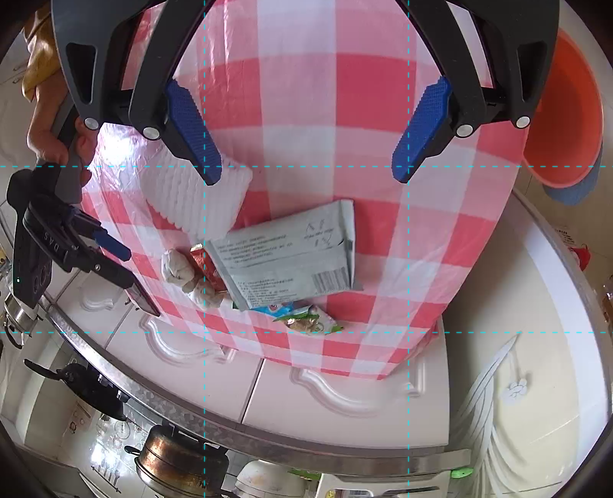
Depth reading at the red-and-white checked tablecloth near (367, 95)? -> Somewhere near 5 inches.
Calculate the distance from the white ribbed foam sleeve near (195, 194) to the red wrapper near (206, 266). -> It's about 4 inches.
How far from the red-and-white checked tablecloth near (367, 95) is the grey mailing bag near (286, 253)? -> Looks like 6 inches.
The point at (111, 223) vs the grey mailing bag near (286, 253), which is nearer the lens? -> The closer one is the grey mailing bag near (286, 253).
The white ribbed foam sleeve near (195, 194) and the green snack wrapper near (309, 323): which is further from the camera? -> The green snack wrapper is further.
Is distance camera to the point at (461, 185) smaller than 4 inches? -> no
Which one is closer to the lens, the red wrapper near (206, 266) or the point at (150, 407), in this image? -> The red wrapper near (206, 266) sits closer.
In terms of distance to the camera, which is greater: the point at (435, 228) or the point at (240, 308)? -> That's the point at (240, 308).
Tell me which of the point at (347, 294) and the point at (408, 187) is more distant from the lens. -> It's the point at (347, 294).
